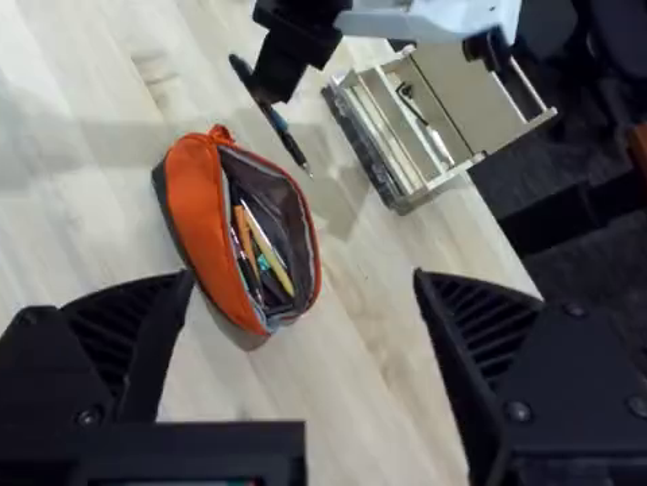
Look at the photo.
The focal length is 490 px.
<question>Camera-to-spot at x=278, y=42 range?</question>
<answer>37.3 centimeters</answer>
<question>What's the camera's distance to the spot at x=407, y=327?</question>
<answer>62.7 centimeters</answer>
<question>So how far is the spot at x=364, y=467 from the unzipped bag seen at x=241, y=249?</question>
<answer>27.3 centimeters</answer>
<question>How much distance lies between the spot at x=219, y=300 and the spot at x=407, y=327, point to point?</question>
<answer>25.3 centimeters</answer>
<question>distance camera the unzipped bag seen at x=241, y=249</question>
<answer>51.8 centimeters</answer>
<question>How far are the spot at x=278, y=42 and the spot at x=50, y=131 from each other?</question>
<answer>28.1 centimeters</answer>
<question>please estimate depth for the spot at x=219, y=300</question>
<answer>49.5 centimeters</answer>
